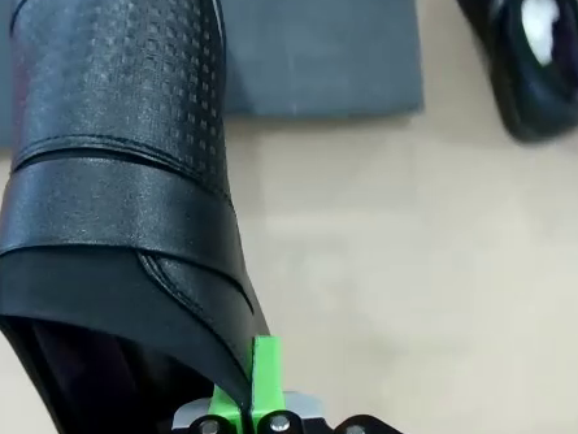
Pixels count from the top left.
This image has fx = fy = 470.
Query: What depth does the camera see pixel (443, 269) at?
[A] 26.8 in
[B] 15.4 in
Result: B
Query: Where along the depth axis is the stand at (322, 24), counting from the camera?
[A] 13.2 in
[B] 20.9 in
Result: A
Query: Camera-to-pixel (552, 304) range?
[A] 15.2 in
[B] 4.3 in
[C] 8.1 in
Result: A
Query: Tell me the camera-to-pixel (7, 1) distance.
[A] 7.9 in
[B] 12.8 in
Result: B
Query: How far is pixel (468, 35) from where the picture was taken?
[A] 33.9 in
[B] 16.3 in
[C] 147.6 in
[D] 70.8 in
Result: B
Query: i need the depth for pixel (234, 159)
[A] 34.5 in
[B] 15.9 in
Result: B
